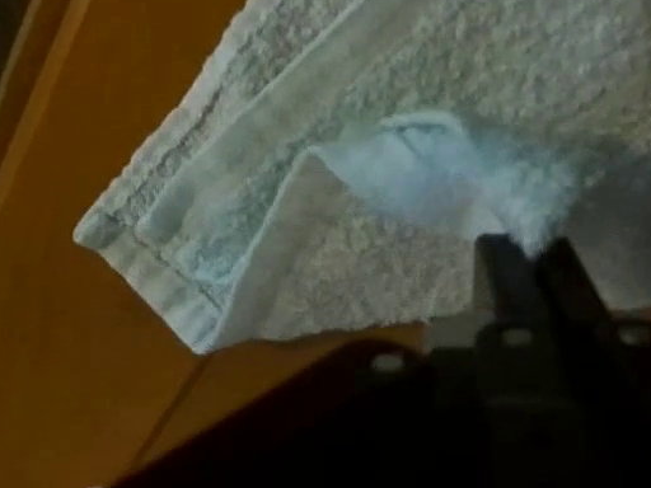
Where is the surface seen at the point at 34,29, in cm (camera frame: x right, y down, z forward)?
(-12.6, -9.3, 40.4)

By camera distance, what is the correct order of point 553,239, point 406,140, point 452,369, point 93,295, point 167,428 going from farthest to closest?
point 167,428 → point 93,295 → point 406,140 → point 553,239 → point 452,369

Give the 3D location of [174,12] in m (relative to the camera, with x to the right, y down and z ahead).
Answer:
(-0.041, -0.063, 0.250)

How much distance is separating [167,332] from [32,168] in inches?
2.79

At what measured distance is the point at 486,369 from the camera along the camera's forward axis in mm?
120

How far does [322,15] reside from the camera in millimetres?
206

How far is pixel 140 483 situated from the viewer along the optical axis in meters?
0.100

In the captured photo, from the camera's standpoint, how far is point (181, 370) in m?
0.329

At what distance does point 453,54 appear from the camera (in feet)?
0.655

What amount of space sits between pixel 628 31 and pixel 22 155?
0.187m

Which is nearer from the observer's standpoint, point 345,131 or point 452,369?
point 452,369

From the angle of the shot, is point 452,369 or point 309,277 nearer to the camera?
point 452,369

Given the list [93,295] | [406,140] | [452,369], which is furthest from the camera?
[93,295]

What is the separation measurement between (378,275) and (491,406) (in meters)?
0.120

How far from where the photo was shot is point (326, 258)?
0.227 metres

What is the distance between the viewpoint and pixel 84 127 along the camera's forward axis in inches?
10.93

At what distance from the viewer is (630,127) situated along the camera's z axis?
0.198 meters

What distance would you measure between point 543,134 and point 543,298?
0.059 m

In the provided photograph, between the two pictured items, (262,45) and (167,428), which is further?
(167,428)

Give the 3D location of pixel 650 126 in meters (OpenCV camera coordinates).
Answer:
(0.070, -0.025, 0.198)

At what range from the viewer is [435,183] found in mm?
202

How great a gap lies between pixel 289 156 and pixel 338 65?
26 mm

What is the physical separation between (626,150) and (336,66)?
0.218 feet
